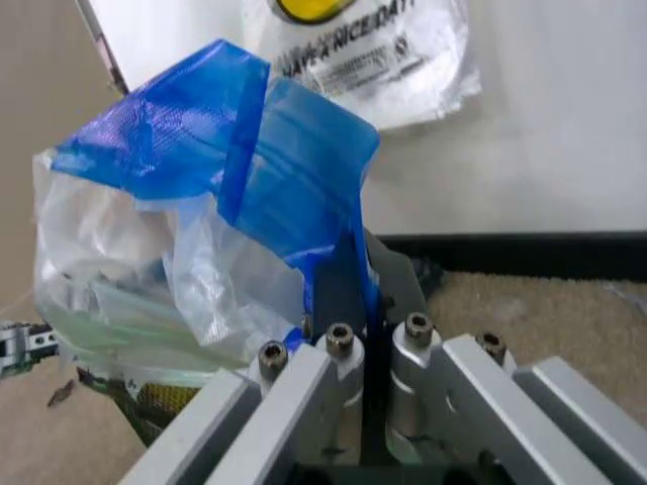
Measured from the camera, the farther of point (33, 346) and point (372, 42) is point (372, 42).
The distance from the camera to point (463, 211) is 46.5 centimetres.
The distance between the camera and point (638, 275) comes out to 36.0 centimetres.
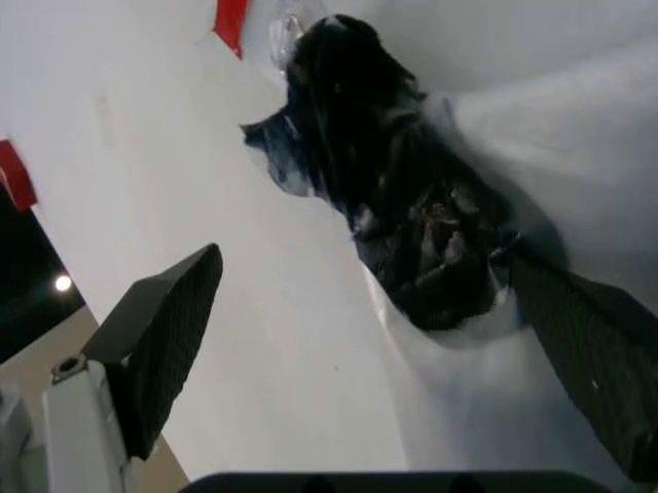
Measured from the camera, the farther of point (422, 280) and point (380, 399) is point (380, 399).
The distance from the camera to point (184, 126) is 25.8 centimetres.
The distance between the camera and point (364, 394) comes out to 21.8 centimetres.
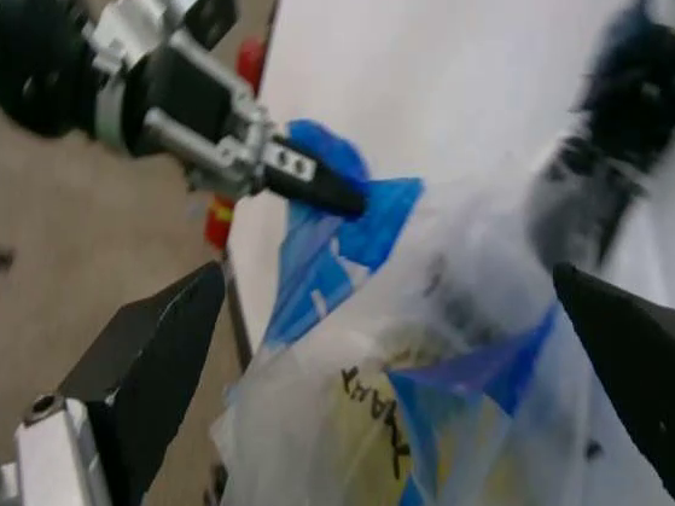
Measured from the camera, the farther of point (15, 111) and point (376, 17) is point (376, 17).
The distance from the camera to point (423, 339) is 31.1 centimetres.
The distance between the camera and point (483, 149) comes out to 34.5 centimetres.
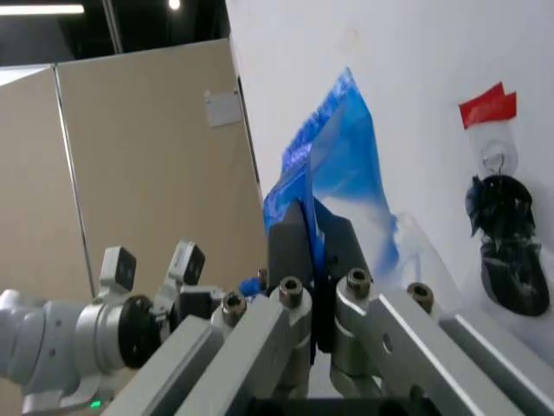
Measured from the camera, the farther of point (104, 40) and point (74, 86) is point (104, 40).
The distance from the camera to point (179, 104) is 223.8 centimetres.
The distance between the camera and point (239, 220) comes out to 235.8 centimetres.
